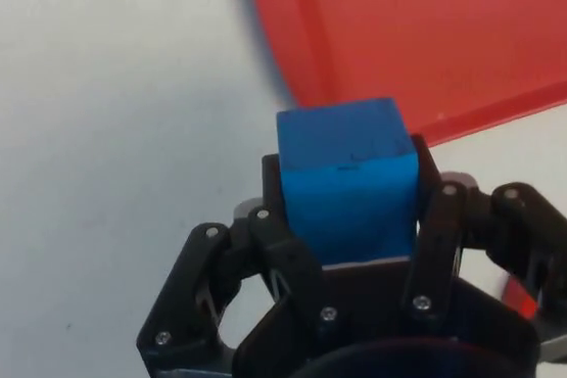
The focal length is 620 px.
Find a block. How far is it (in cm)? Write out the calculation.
Pixel: (346, 177)
Edges: (282, 191), (417, 174)
Apparent size = √((417 − 282)² + (191 − 174)²) = 136 px
Physical size ≈ 4.1 cm
Distance from the camera = focal length × physical size ÷ apparent size = 620 × 4.1 ÷ 136 = 18.7 cm
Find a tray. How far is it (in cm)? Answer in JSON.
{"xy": [419, 51], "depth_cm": 38.7}
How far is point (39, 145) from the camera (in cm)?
40.9
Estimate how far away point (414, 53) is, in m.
0.387
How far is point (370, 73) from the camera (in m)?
0.391
